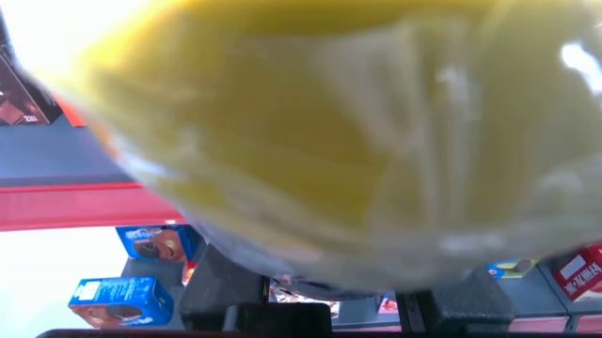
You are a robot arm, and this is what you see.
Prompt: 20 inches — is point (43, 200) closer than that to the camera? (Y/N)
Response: Y

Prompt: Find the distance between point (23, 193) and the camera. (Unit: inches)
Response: around 11.0 inches

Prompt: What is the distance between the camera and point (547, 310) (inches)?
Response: around 21.5 inches

